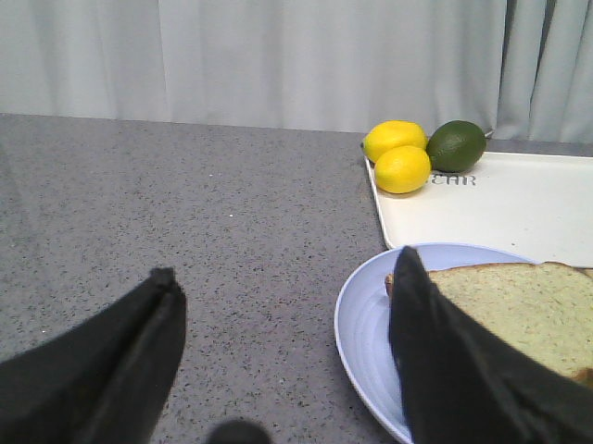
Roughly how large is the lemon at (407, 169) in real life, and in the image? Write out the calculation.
True span: about 6.5 cm
Edge pixels: (374, 169), (430, 169)
Span in the image = 430 - 374 = 56 px
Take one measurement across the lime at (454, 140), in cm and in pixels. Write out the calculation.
True span: about 6.6 cm
Edge pixels: (448, 122), (464, 170)
Span in the image = sqrt((464 - 448)^2 + (170 - 122)^2) = 51 px
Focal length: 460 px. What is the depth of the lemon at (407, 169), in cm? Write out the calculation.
Depth = focal length * true span / span in the image = 460 * 6.5 / 56 = 53.4 cm
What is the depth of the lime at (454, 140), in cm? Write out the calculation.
Depth = focal length * true span / span in the image = 460 * 6.6 / 51 = 59.5 cm
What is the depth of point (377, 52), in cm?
67.2
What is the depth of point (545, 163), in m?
0.642
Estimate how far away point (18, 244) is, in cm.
44.2
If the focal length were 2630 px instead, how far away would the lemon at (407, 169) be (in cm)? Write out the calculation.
Depth = focal length * true span / span in the image = 2630 * 6.5 / 56 = 305.3 cm
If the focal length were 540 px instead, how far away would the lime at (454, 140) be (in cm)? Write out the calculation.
Depth = focal length * true span / span in the image = 540 * 6.6 / 51 = 69.9 cm
